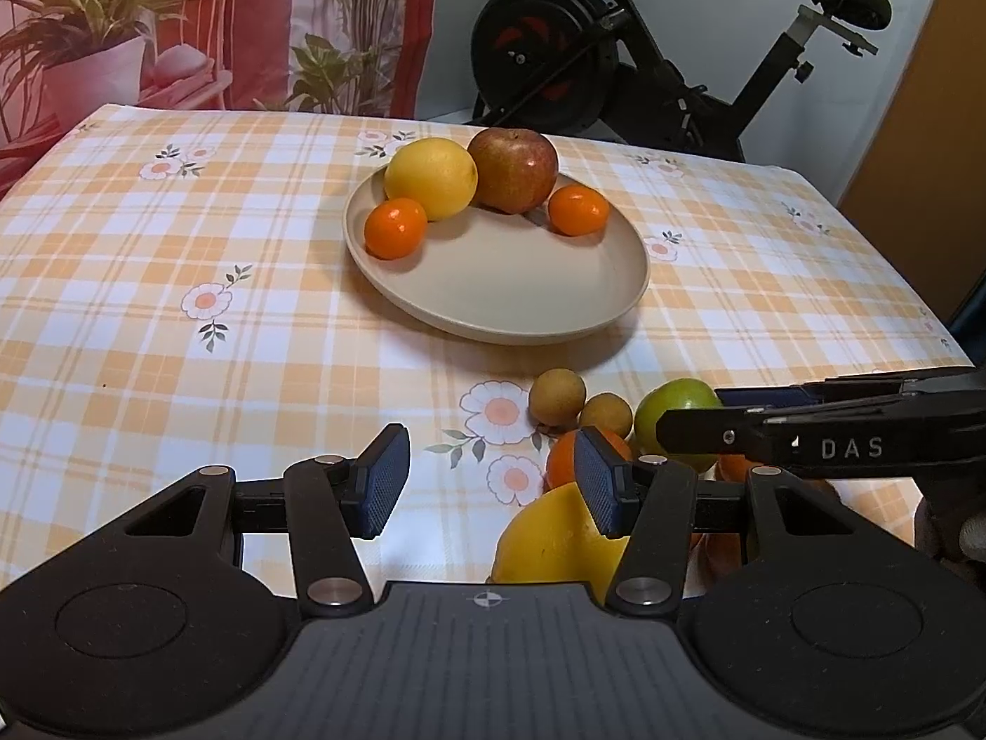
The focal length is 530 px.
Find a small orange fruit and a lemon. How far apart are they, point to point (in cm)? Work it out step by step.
Small orange fruit: at (396, 225), depth: about 30.4 cm
Lemon: at (431, 171), depth: about 32.2 cm
Offset across the image: about 4.1 cm
Depth offset = 32.2 - 30.4 = 1.8 cm
Straight-line distance = sqrt(offset across the image^2 + depth offset^2) = sqrt(4.1^2 + 1.8^2) = 4.5 cm
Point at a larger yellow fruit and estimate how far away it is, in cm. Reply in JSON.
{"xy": [552, 542], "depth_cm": 14.6}
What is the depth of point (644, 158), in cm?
52.7
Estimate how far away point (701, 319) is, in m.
0.342
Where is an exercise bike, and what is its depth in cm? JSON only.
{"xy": [548, 69], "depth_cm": 132.7}
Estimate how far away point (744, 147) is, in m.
1.361
